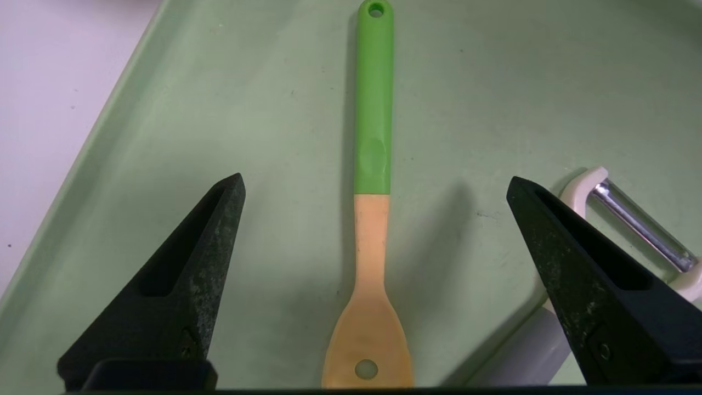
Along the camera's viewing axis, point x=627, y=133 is 14.6 cm out.
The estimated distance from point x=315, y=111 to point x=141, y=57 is 7.7 cm.
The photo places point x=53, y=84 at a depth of 15.7 cm.
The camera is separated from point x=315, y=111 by 15.0 cm.
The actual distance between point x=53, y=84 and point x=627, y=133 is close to 25.0 cm.
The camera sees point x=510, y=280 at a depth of 15.0 cm.
